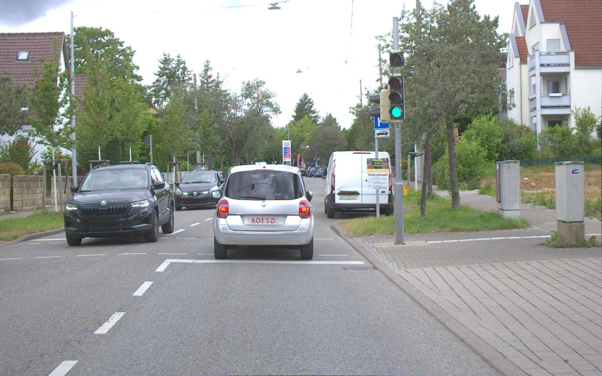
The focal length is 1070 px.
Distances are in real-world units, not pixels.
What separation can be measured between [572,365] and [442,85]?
59.4ft

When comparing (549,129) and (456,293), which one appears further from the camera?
(549,129)

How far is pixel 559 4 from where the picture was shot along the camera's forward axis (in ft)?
244

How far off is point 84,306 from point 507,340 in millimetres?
5002

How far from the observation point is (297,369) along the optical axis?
8513 millimetres

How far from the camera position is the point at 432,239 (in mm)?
21943

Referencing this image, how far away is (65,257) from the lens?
1953cm

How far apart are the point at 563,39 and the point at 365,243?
178 ft

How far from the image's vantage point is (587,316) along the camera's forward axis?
11.0 metres

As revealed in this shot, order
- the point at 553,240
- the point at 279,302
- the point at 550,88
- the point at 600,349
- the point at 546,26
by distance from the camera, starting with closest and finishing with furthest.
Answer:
the point at 600,349
the point at 279,302
the point at 553,240
the point at 550,88
the point at 546,26

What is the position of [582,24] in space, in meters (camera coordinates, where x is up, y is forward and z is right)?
(10.69, 72.59, 19.13)

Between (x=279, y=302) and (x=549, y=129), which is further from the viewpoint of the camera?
(x=549, y=129)

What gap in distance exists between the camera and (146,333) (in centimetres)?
1018

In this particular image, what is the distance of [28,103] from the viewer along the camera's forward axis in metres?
26.5

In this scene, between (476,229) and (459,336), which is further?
(476,229)

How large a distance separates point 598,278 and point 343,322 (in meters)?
4.38

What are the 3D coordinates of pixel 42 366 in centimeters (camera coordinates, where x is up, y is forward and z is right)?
(-143, 850, -203)

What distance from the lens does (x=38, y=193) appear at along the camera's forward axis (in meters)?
39.4

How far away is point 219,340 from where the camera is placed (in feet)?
32.3

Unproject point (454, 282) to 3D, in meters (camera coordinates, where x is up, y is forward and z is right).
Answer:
(-1.30, 14.27, 2.06)

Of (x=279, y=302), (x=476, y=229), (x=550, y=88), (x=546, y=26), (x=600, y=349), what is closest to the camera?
(x=600, y=349)

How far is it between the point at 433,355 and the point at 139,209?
510 inches

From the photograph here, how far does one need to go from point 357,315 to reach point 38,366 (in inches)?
158
